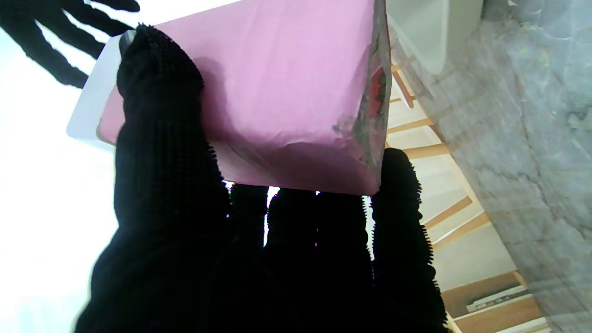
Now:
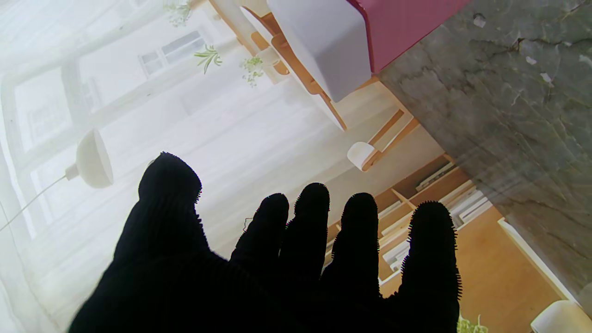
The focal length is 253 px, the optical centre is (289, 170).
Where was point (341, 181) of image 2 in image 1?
hidden
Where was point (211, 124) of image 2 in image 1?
hidden
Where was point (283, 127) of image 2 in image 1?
hidden
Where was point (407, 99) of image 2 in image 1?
[481, 190]
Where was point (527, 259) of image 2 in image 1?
out of view
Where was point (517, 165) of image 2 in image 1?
out of view
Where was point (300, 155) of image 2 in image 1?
hidden
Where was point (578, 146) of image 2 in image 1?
out of view
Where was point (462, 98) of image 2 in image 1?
[574, 238]
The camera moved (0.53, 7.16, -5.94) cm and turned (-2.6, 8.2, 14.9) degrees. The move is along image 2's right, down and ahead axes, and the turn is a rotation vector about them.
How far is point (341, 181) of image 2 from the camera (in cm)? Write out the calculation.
In image 1: hidden, so can't triangulate
Estimated depth: about 43.5 cm
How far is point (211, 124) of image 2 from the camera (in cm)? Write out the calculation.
In image 1: hidden, so can't triangulate
Estimated depth: about 49.2 cm
